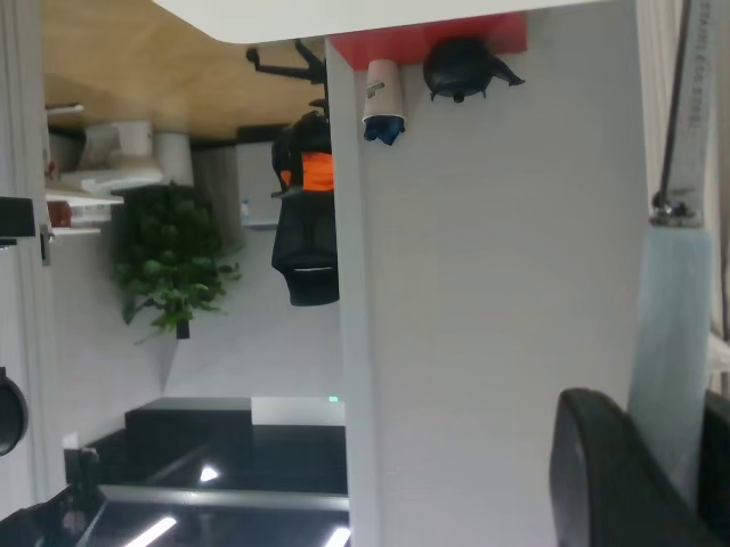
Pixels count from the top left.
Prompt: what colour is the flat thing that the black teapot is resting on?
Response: red

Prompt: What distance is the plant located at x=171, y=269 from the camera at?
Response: 516 cm.

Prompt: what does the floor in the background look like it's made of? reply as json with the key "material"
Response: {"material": "wood"}

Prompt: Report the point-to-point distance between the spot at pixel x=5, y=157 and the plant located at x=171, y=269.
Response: 330 cm.

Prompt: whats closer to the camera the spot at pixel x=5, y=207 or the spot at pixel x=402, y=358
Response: The spot at pixel x=5, y=207.

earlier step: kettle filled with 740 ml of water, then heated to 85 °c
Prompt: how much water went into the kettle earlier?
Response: 740 ml

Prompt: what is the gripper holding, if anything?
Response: a metal utensil with a pale blue handle

